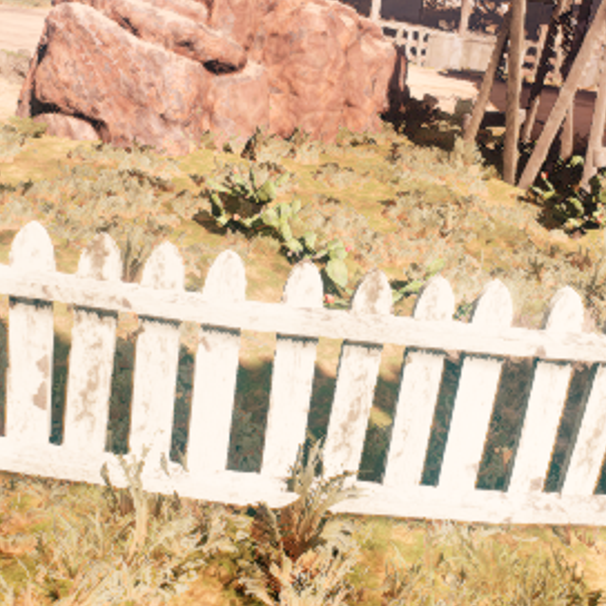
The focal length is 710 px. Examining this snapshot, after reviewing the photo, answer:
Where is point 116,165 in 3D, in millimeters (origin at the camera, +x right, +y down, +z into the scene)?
(-1770, -1346, 6812)

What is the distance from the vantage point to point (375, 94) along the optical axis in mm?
9881

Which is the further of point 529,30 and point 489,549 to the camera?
point 529,30

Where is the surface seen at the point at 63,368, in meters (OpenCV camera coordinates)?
(-1.21, 0.30, 3.82)

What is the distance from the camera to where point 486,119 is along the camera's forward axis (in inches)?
337

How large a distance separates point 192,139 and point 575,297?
222 inches

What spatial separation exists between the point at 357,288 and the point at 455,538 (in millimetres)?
1090

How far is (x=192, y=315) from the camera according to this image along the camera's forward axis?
257 centimetres

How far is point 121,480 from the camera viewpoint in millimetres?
2891

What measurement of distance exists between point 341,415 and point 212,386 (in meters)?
0.50

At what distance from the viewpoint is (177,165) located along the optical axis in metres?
6.75

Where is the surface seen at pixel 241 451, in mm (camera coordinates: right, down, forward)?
(-260, 624, 3356)

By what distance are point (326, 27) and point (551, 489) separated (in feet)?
20.3

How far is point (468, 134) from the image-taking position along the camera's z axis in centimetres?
834

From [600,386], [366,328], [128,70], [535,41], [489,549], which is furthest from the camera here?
[535,41]

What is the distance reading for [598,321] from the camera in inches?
196

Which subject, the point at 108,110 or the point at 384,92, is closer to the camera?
the point at 108,110

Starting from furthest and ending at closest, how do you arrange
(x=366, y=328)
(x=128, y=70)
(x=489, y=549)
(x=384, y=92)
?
(x=384, y=92)
(x=128, y=70)
(x=489, y=549)
(x=366, y=328)

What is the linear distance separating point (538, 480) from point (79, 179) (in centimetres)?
443

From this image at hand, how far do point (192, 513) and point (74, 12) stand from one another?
5.86m

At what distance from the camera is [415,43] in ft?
59.5

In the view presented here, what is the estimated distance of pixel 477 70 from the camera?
18.5 m

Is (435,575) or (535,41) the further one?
(535,41)
